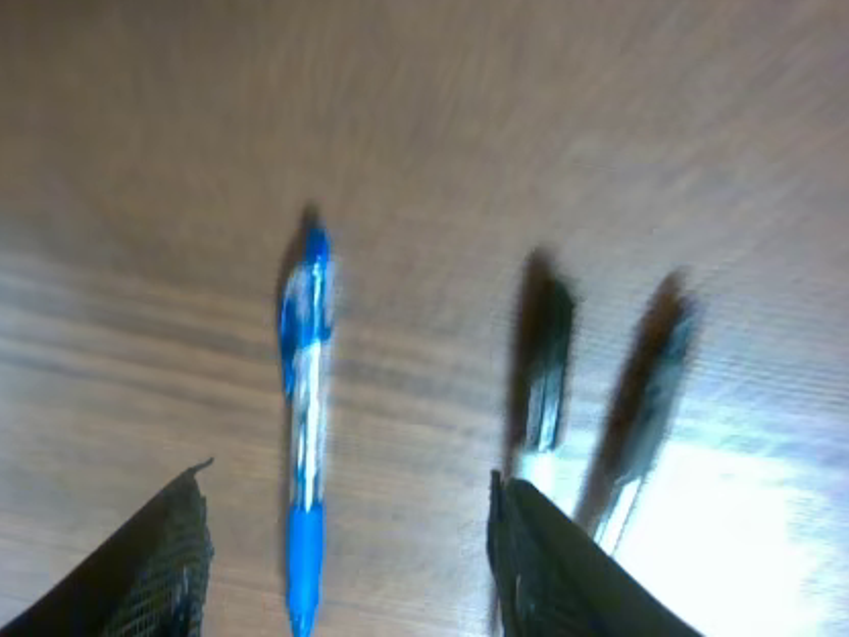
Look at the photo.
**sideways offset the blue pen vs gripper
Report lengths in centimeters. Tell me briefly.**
Should be 1.4 cm to the left.

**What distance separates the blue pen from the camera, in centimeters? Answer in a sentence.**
I'd say 20.0 cm.

